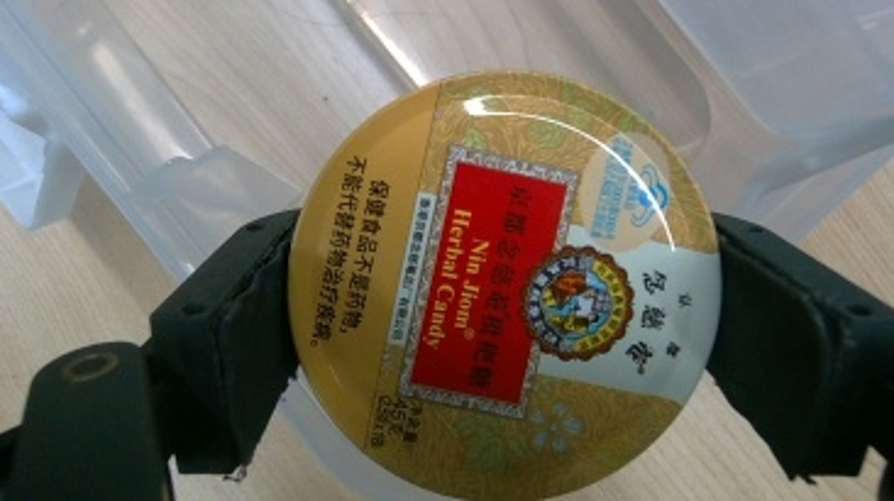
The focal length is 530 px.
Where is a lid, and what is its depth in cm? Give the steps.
Position in the image: (504, 282)
Edges: (291, 285), (719, 285)
Apparent size = 719 − 291 = 428 px
True size ≈ 6.5 cm
Distance = focal length × true size ÷ apparent size = 530 × 6.5 ÷ 428 = 8.0 cm
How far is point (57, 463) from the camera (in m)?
0.05
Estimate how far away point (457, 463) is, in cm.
8.0
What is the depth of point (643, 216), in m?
0.08
